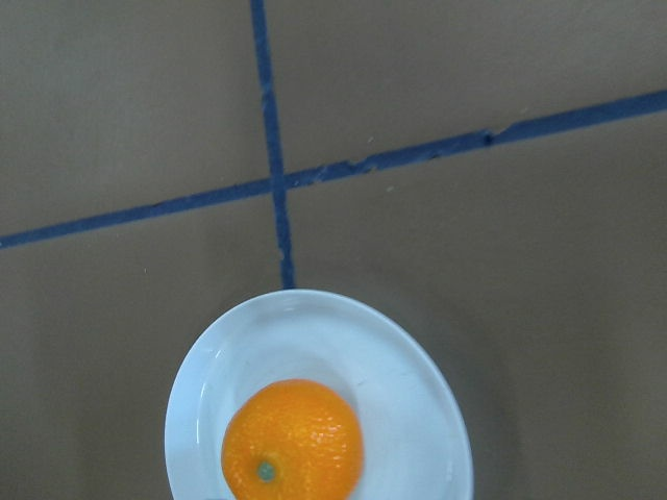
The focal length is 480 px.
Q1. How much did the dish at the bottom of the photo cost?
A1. Can't tell from the photo

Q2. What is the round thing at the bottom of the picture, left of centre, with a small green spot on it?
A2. An orange or mandarin

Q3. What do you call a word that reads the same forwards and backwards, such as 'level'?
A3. A palindrome

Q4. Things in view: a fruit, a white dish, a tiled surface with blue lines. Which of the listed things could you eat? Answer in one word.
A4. Fruit

Q5. depth of the plate near x=313, y=334
No need to be exact. Tell me briefly.
A5. Depth: 29 cm.

